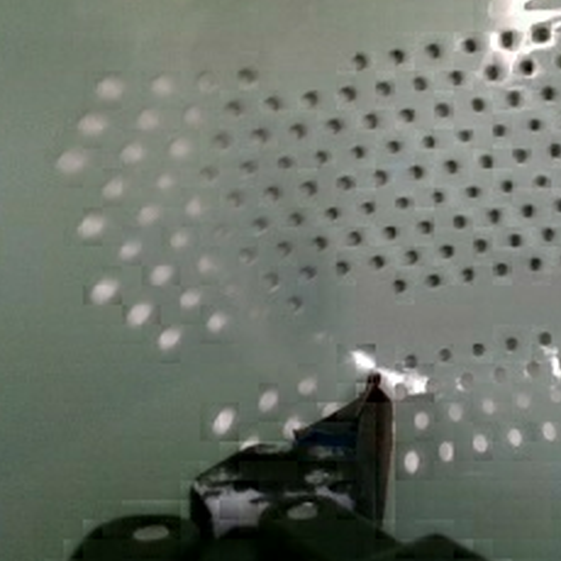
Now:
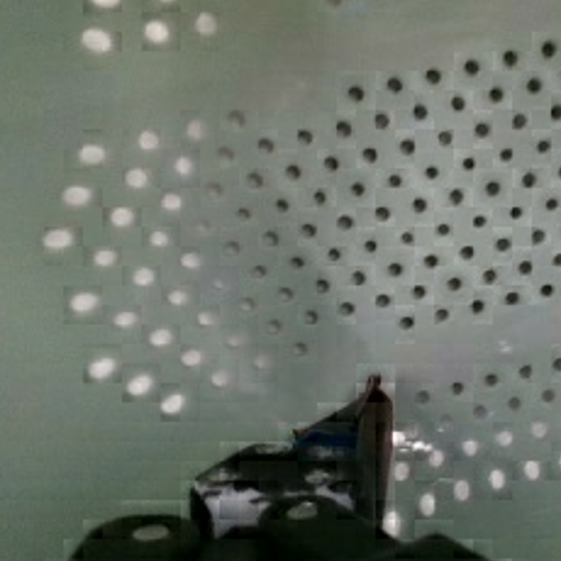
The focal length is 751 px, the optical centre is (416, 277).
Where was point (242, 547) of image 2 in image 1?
on the gripper
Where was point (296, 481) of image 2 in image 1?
on the gripper
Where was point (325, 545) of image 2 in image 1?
on the gripper
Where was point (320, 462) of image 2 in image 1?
on the gripper
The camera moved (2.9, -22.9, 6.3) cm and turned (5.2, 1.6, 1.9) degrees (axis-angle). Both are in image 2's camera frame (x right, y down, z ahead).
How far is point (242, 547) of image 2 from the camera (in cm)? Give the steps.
Match in image 1: it moves with the camera, so can't triangulate
Estimated depth: about 10.2 cm
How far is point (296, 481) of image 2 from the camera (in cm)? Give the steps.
Match in image 1: it moves with the camera, so can't triangulate
Estimated depth: about 11.2 cm
